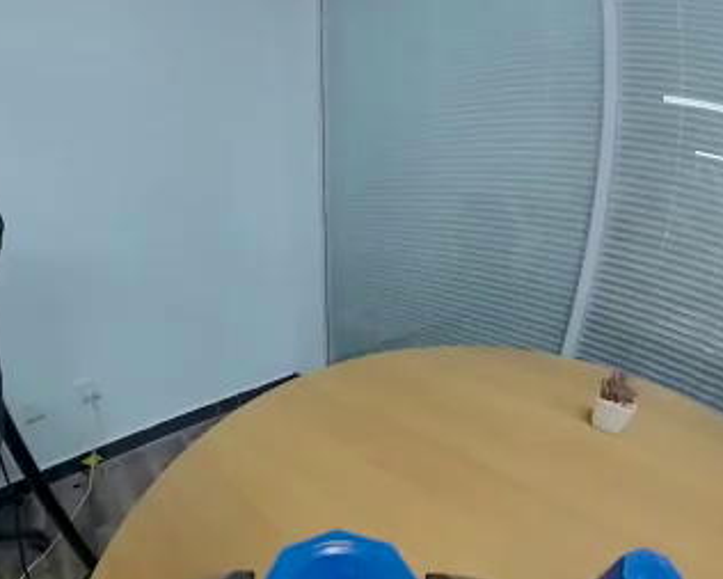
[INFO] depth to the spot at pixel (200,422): 1495 mm.
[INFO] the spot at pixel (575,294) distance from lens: 903 mm.
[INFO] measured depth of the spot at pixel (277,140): 1462 mm.
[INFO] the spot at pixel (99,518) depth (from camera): 891 mm.
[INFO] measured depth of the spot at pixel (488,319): 1102 mm.
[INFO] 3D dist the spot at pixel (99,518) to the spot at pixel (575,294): 1790 mm.
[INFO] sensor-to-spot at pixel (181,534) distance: 217 mm.
